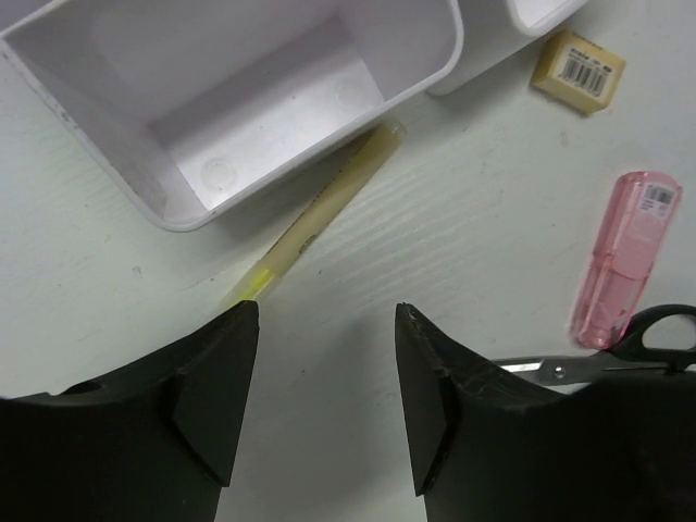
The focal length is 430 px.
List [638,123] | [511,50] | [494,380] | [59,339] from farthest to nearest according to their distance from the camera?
[638,123], [59,339], [511,50], [494,380]

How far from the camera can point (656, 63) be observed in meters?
0.197

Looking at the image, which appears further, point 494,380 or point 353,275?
point 353,275

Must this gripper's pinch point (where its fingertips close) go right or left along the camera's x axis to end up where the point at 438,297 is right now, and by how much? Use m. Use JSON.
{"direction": "right", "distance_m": 0.051}

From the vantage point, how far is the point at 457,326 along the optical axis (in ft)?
0.655

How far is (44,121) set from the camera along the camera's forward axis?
0.541 ft

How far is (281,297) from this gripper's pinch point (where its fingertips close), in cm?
4.2

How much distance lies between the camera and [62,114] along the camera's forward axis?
0.290ft

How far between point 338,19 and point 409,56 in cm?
5.0

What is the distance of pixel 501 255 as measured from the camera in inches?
7.81

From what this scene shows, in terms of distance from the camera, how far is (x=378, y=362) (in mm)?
196

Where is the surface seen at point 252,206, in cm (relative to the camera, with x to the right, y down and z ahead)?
(-3.7, -2.5, 18.0)

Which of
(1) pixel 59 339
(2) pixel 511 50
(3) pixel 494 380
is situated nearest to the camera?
(3) pixel 494 380

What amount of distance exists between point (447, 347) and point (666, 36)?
7.95 inches

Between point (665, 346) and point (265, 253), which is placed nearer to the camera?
point (265, 253)

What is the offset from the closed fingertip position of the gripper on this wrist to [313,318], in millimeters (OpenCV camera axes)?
(-6, 7, 40)

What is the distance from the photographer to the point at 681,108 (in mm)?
202

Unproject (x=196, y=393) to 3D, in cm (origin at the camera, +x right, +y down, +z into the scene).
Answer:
(-3.0, 2.6, 8.8)

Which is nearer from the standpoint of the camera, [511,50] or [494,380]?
[494,380]

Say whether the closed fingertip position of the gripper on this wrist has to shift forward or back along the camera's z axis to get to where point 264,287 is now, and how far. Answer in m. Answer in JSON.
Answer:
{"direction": "forward", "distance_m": 0.033}

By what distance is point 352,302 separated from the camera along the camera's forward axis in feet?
0.627

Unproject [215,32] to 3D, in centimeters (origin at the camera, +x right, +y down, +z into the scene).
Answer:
(-3.6, -6.8, 12.4)

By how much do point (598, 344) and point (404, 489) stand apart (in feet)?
0.383

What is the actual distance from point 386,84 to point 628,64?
12.0cm

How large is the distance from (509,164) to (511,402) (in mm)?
154

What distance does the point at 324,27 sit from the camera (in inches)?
6.72

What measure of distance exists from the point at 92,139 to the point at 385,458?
17.9 cm
